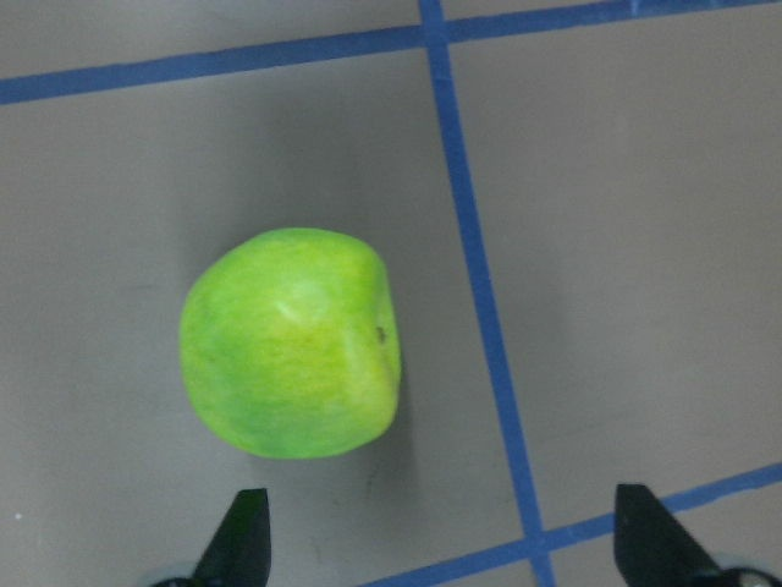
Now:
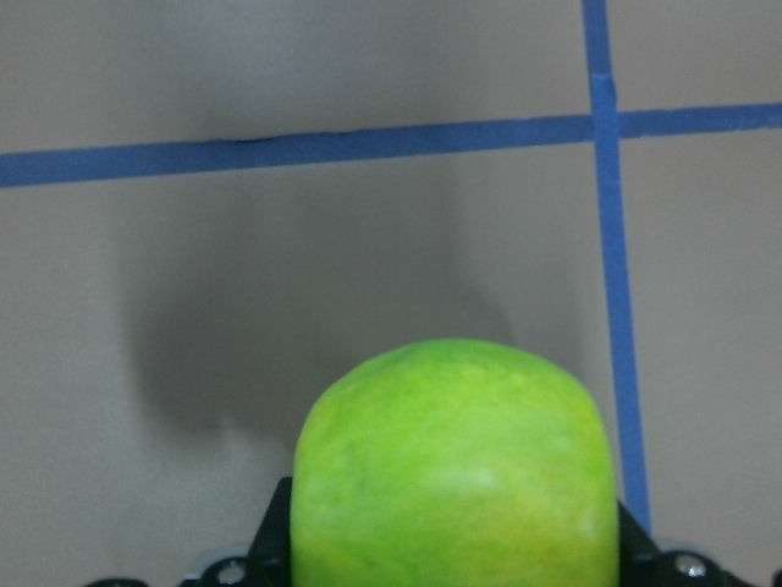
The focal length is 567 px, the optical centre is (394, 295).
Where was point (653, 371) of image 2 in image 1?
[493, 233]
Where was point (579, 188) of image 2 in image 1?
[416, 86]
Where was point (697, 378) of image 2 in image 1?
[533, 238]
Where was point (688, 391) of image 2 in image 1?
[526, 249]
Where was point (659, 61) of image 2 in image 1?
out of view
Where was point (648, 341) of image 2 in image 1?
[487, 209]
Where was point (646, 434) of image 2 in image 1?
[492, 285]
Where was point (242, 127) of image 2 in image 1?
[132, 54]
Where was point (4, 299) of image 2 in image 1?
out of view
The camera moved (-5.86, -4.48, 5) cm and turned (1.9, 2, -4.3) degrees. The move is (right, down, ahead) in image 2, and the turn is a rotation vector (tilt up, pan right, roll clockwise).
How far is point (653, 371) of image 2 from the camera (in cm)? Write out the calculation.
Same point in image 1: (493, 233)
Lens distortion: small
Corrected for the turn = (493, 233) rotated by (-1.9, -2, 4.3) degrees = (476, 259)
Shift in x = 476 - 653 = -177 px
Pixels from centre = 476 - 394 = 82 px
Depth = (focal length × move right - pixels from centre × move ahead) / shift = (567 × (-5.86) - 82 × 5) / (-177) = (-3322.62 - 410) / (-177) = -3732.62 / (-177) = 21.1 cm
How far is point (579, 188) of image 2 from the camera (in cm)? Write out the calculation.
Same point in image 1: (416, 86)
Lens distortion: small
Corrected for the turn = (416, 86) rotated by (-1.9, -2, 4.3) degrees = (411, 109)
Shift in x = 411 - 579 = -168 px
Pixels from centre = 411 - 394 = 17 px
Depth = (focal length × move right - pixels from centre × move ahead) / shift = (567 × (-5.86) - 17 × 5) / (-168) = (-3322.62 - 85) / (-168) = -3407.62 / (-168) = 20.3 cm
